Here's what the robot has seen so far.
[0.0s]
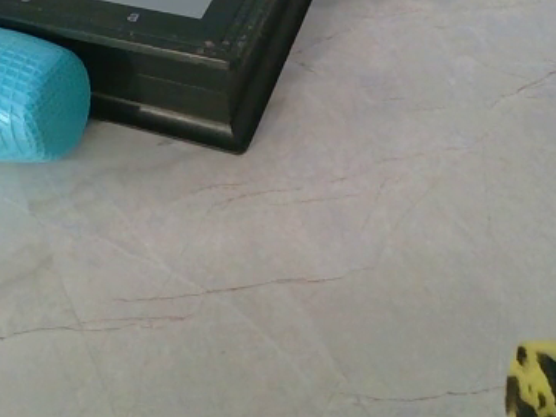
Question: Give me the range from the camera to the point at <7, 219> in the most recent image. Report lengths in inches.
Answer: ~7.3 inches

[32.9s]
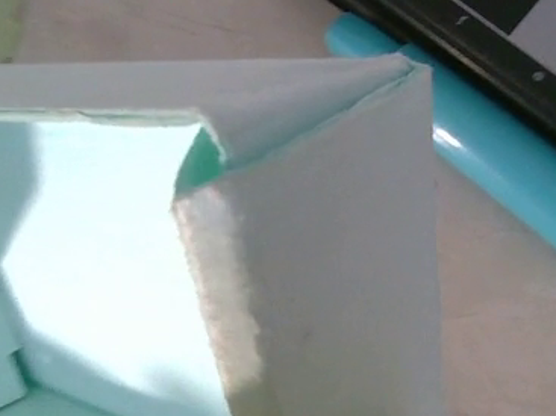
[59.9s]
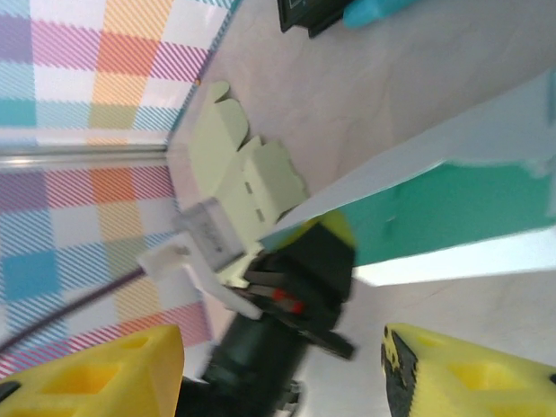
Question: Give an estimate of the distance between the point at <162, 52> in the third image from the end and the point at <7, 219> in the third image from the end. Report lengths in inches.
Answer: ~2.9 inches

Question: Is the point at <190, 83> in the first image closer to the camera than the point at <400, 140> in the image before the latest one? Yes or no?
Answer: no

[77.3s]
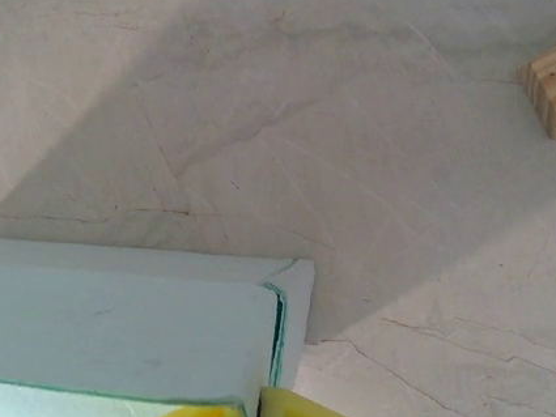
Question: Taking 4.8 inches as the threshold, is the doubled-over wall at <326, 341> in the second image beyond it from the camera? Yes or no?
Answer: no

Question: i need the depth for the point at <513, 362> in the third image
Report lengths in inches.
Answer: ~2.7 inches

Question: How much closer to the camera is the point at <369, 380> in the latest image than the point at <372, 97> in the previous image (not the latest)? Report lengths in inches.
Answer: 5.4 inches

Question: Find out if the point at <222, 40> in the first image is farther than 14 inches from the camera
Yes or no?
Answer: no

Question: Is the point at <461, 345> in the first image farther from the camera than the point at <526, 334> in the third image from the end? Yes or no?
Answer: no

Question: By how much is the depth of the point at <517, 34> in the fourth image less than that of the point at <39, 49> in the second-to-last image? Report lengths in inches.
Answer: 12.7 inches

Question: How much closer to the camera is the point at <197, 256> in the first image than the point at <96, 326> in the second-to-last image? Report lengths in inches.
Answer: 19.6 inches

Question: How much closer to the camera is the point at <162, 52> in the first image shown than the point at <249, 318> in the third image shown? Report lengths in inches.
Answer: 2.0 inches

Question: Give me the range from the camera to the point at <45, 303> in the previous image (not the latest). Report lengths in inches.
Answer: ~25.7 inches

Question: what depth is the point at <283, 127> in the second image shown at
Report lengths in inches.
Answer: ~2.4 inches

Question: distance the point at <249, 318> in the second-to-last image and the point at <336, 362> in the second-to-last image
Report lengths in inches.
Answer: ~9.9 inches

